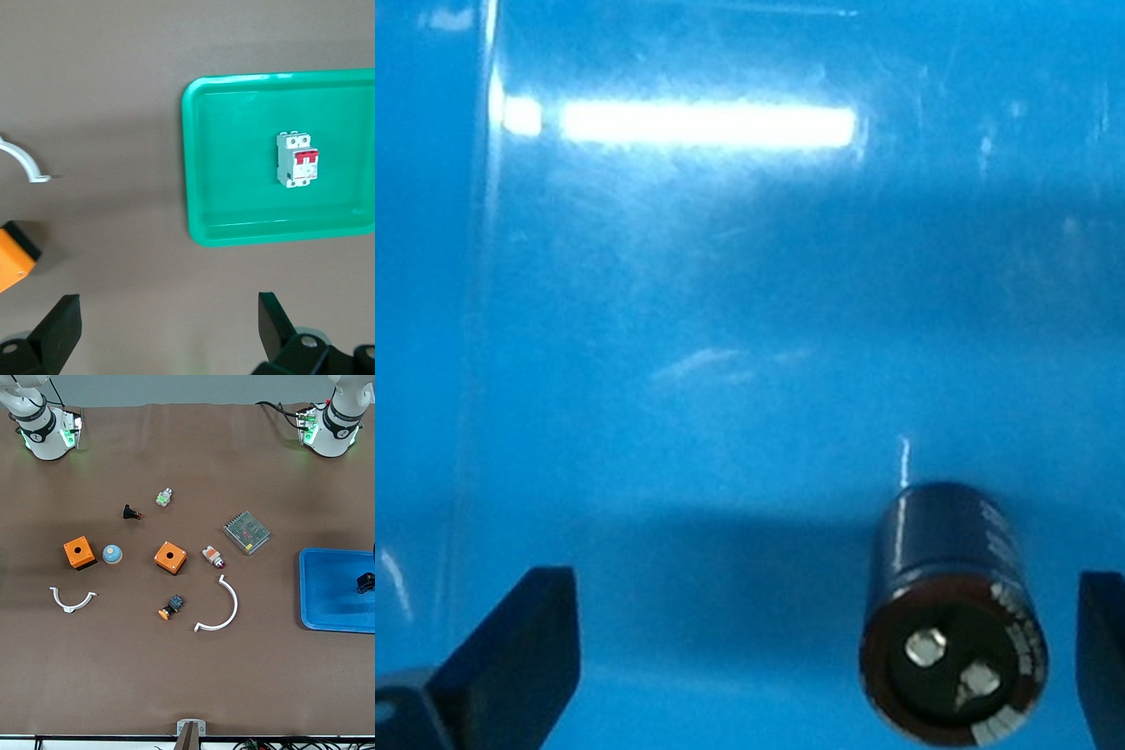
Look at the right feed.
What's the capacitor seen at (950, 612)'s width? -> 27 mm
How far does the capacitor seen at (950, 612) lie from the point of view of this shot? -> 140 mm
